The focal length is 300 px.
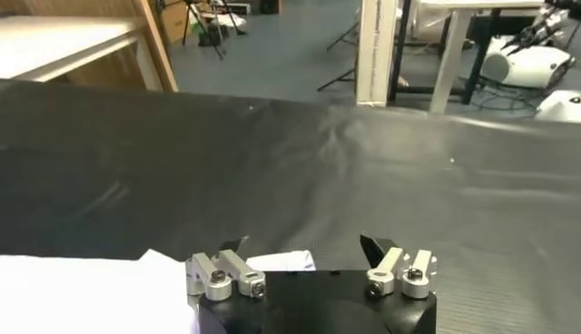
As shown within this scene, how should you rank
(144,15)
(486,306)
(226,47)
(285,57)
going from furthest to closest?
(226,47), (285,57), (144,15), (486,306)

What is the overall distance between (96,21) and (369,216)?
1304 millimetres

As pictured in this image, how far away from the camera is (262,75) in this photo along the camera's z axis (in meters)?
2.72

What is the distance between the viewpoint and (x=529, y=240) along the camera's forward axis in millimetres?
254

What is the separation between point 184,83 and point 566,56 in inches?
114.82

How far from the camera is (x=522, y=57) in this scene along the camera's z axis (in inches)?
81.42

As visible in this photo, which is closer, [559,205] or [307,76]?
[559,205]

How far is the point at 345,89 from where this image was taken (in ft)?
7.76

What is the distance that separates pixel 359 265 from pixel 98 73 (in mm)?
1681

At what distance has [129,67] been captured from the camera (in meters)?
1.39

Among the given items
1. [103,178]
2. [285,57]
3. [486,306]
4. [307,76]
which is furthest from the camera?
[285,57]

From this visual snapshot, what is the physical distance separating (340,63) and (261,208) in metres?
2.75

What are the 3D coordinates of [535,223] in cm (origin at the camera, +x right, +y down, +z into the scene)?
(21.9, 4.7, 26.7)

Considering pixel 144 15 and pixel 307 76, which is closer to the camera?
pixel 144 15

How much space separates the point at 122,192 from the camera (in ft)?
1.08

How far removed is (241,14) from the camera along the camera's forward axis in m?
4.74

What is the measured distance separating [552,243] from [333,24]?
4.18 metres

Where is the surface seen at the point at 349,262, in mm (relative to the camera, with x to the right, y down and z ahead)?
(48, 75, 248)

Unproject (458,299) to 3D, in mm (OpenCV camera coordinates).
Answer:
(124, 95, 220)

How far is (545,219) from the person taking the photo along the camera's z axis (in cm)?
27.0

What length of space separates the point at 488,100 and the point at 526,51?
450mm

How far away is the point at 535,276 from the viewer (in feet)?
0.75

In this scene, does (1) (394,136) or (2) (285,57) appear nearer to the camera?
(1) (394,136)
